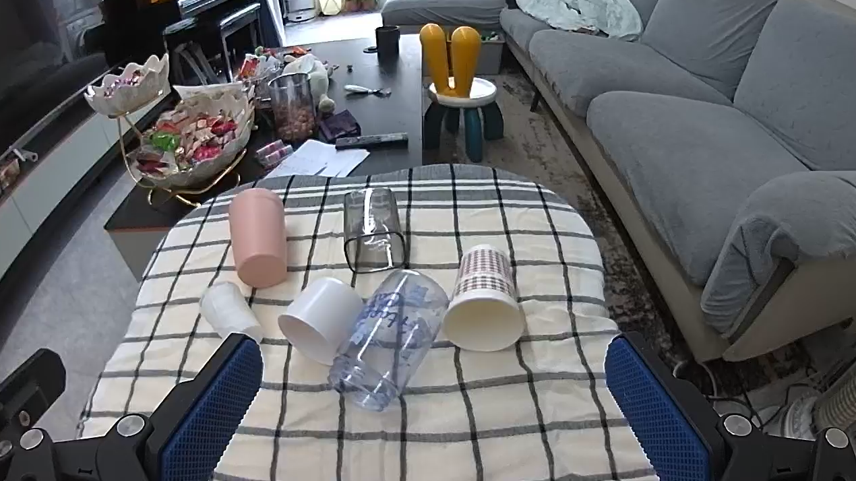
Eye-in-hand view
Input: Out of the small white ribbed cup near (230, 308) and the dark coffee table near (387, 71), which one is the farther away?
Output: dark coffee table
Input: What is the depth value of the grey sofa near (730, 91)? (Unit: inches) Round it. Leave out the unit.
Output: 46
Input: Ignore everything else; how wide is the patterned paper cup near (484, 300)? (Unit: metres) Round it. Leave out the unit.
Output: 0.07
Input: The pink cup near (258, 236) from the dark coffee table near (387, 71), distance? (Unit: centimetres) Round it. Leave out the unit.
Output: 97
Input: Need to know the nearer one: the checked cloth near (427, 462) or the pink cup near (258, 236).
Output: checked cloth
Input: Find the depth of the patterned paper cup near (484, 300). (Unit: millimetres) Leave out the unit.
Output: 344
